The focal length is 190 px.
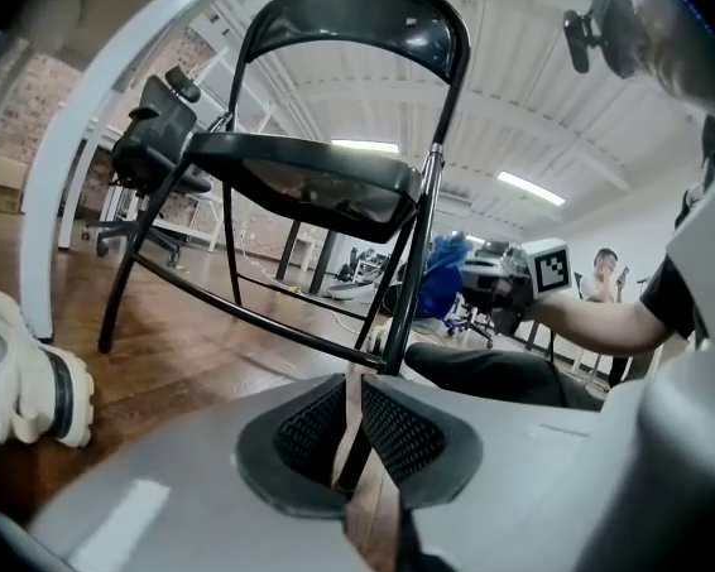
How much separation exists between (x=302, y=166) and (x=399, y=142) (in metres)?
4.02

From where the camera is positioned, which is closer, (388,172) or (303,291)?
(388,172)

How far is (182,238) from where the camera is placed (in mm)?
1842

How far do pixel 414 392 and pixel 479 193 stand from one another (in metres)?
5.23

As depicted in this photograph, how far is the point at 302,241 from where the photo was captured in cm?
455.8

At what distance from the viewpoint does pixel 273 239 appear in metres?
3.61

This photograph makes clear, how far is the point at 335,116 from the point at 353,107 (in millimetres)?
449

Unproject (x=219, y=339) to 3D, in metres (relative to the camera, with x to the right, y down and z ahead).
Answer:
(-0.340, 0.134, 0.398)

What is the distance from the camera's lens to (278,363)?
414mm

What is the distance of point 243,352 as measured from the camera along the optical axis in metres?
0.39

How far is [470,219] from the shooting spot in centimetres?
477.8

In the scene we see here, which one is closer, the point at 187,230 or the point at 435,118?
the point at 187,230

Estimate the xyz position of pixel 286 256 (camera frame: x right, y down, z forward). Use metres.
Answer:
(-0.647, -0.263, 1.648)

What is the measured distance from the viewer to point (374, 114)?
2.55 m

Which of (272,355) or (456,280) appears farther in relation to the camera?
(272,355)

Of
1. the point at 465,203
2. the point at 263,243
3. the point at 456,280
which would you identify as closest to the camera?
the point at 456,280

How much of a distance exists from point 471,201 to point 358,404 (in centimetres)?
546.4

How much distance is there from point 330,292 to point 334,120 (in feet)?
11.14

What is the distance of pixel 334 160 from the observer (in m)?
0.20

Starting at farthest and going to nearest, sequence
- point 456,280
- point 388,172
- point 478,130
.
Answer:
1. point 478,130
2. point 456,280
3. point 388,172

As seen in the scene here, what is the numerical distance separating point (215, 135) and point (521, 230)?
21.542 ft

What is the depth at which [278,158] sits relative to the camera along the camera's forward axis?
202mm

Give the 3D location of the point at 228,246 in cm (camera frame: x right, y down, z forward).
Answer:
(-35.3, -10.6, 45.1)
